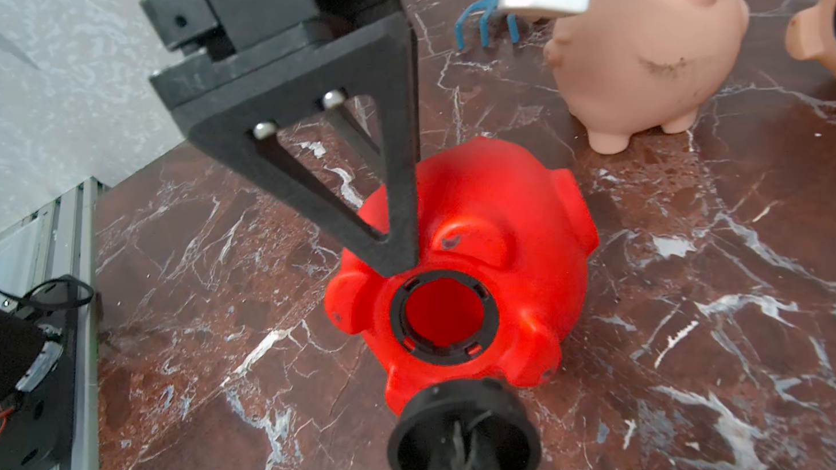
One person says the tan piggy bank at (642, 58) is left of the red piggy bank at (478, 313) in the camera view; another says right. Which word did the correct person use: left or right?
right
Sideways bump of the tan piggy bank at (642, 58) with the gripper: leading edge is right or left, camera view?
right
